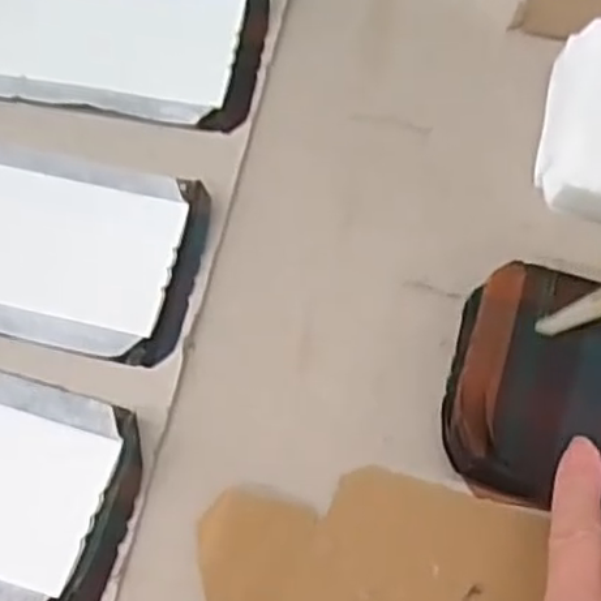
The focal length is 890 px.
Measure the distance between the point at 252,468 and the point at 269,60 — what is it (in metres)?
0.159

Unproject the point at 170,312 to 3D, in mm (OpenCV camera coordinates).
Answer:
(-44, 5, 307)

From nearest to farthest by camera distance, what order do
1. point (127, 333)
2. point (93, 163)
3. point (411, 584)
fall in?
1. point (411, 584)
2. point (127, 333)
3. point (93, 163)

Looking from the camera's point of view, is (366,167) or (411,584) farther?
(366,167)

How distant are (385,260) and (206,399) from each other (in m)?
0.082

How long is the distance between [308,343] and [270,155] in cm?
7.5

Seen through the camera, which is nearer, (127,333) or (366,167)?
(127,333)

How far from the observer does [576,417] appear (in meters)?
0.275

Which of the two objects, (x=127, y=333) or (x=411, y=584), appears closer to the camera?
(x=411, y=584)

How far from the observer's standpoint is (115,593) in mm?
270

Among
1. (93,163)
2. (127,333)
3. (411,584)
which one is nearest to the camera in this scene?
(411,584)

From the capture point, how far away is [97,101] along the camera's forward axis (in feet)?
1.122

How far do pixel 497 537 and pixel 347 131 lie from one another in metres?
0.159

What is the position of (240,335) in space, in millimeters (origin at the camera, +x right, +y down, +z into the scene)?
(-20, 13, 307)

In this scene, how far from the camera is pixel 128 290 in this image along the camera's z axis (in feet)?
1.009

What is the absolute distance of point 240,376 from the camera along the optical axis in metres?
0.301

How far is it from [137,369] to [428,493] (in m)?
0.105

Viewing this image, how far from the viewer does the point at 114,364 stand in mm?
300

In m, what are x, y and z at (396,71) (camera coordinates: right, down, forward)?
(0.038, -0.088, 0.351)

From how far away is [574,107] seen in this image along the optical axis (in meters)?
0.326

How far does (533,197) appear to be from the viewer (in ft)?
1.079

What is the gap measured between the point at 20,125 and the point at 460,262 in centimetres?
16.9

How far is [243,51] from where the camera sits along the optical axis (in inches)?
13.76
